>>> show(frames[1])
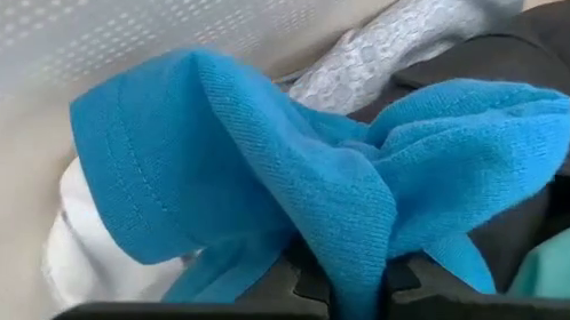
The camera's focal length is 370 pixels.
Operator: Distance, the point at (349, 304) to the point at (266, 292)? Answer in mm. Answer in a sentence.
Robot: Taking depth into account, the point at (349, 304) and the point at (266, 292) are 20 mm apart.
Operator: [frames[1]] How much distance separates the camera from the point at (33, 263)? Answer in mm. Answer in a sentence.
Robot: From where the picture was taken, the point at (33, 263) is about 176 mm away.
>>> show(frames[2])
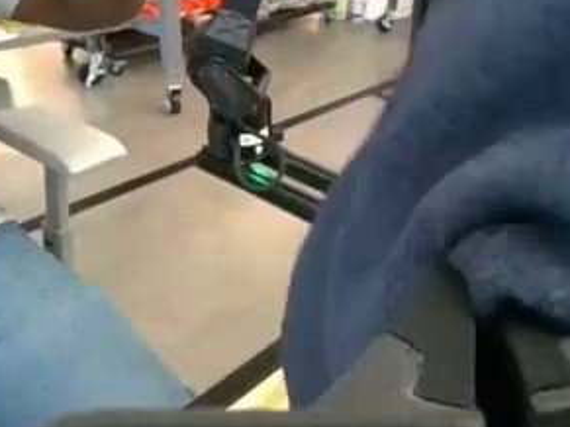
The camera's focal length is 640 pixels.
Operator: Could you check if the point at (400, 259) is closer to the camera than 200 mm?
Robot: yes
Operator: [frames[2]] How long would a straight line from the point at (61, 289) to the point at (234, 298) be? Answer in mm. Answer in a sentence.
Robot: The segment joining the point at (61, 289) and the point at (234, 298) has a length of 959 mm.
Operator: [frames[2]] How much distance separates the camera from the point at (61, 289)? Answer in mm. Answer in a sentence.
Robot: The camera's distance to the point at (61, 289) comes out to 839 mm.
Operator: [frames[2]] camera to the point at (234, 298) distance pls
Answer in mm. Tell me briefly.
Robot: The point at (234, 298) is at a depth of 1778 mm.
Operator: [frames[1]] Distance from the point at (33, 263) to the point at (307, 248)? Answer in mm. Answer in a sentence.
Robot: In the real scene, the point at (307, 248) and the point at (33, 263) are separated by 161 mm, point to point.
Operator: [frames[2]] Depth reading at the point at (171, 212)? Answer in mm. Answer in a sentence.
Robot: The camera sees the point at (171, 212) at a depth of 2143 mm.
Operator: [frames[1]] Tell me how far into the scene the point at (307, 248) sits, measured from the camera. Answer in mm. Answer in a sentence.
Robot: The camera's distance to the point at (307, 248) comes out to 78 mm.
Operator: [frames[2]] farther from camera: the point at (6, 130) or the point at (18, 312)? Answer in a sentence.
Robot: Comparing the point at (6, 130) with the point at (18, 312), the object at greater depth is the point at (6, 130).
